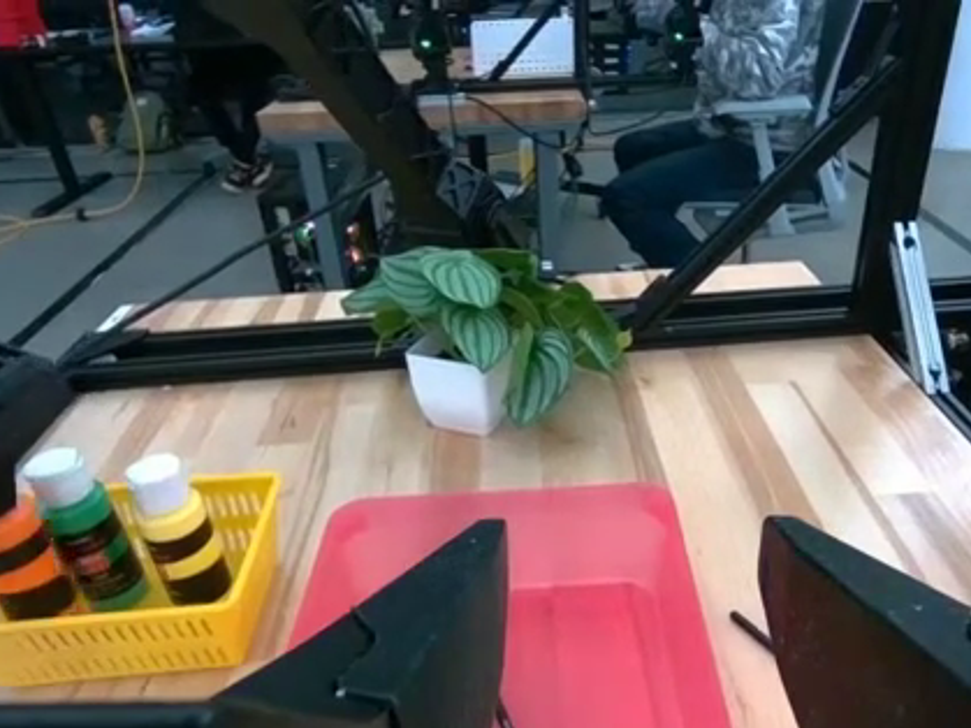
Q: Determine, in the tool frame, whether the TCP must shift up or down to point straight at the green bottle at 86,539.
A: Down
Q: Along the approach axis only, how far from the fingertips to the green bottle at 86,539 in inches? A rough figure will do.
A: 10 inches
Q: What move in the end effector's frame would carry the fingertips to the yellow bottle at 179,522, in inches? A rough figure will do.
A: Left: 9 inches / down: 5 inches / forward: 10 inches
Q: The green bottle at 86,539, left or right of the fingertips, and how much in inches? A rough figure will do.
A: Left: 11 inches
